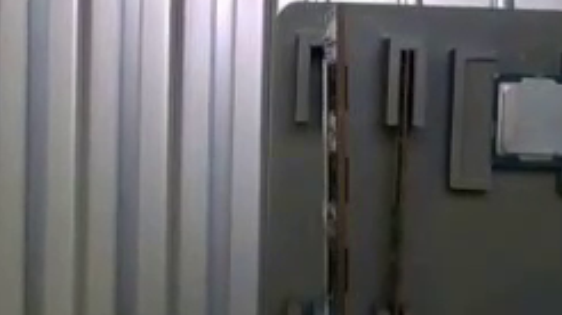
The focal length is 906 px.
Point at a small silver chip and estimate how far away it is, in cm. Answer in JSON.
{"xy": [535, 117], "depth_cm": 36.5}
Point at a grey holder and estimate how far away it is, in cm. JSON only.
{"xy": [497, 309], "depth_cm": 37.9}
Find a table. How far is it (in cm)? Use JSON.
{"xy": [64, 126], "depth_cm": 38.4}
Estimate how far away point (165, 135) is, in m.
0.384
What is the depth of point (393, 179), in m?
0.376
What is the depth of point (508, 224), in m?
0.378
